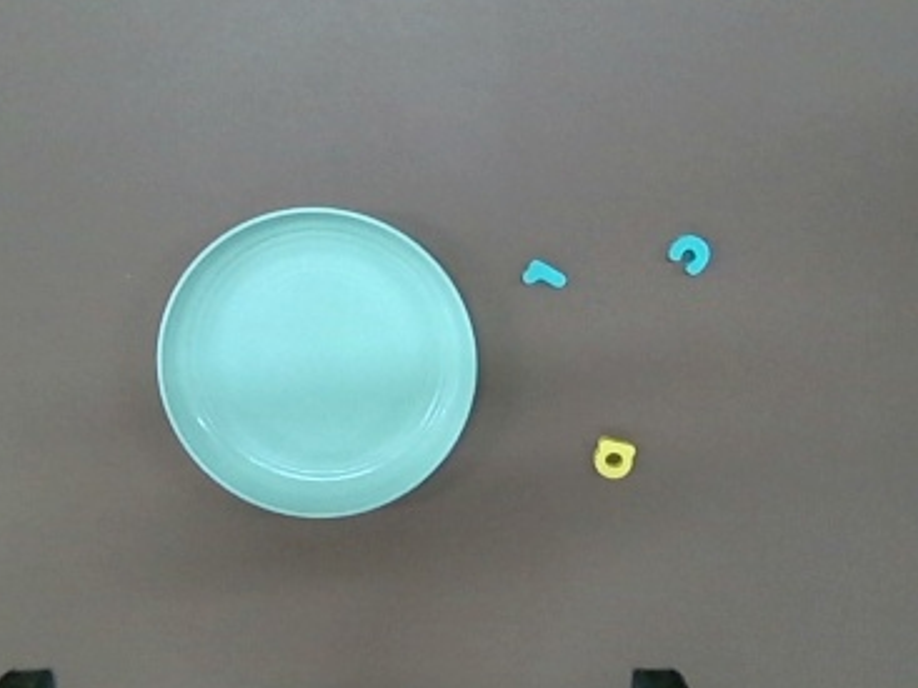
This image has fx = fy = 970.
the plate located at 313,349 breadth (centimeters) = 19.8
depth to the plate located at 313,349 (centimeters) = 62.2
